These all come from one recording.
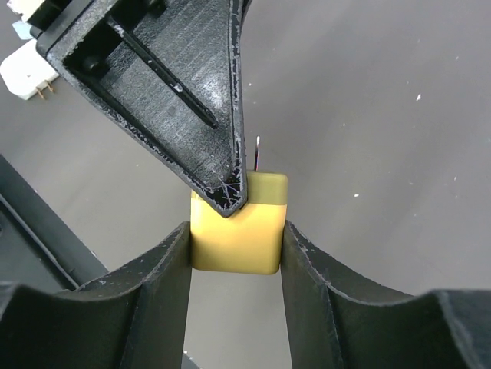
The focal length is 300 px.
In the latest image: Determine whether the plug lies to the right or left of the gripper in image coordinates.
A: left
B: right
A: left
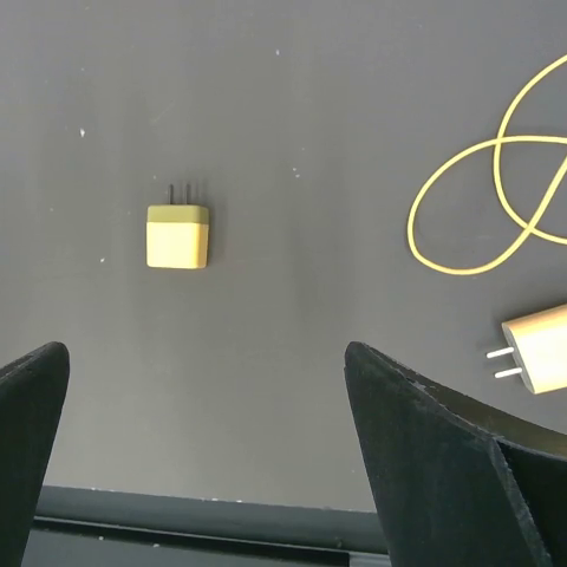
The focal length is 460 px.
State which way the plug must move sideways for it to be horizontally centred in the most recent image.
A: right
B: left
B: left
